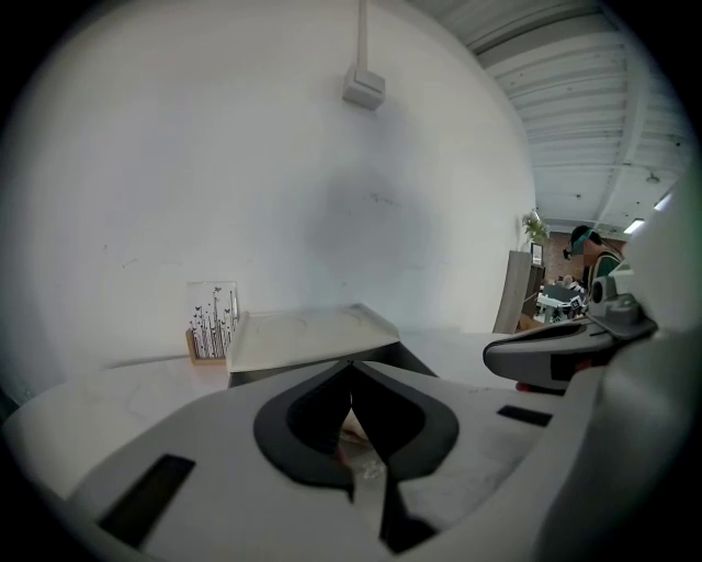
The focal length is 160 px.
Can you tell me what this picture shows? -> A wide-angle view from a gripper shows a pale table against a white wall, with a tray-like object and a small decorated clear panel on it, and a room in the background at the right.
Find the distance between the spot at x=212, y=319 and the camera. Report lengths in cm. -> 24 cm
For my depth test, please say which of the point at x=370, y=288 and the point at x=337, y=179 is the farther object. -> The point at x=370, y=288
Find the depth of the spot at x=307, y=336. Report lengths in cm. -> 24 cm
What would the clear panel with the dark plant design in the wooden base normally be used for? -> It looks like a decorative piece, normally used to dress up a table or hold small items such as napkins or cards.
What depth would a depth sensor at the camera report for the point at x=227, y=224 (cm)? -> 23 cm
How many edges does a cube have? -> Twelve edges
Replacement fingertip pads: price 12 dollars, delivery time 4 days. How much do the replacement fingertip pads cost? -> The replacement fingertip pads cost 12 dollars.
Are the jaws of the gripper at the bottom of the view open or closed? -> The gripper looks closed, with its black fingertips meeting at the front.
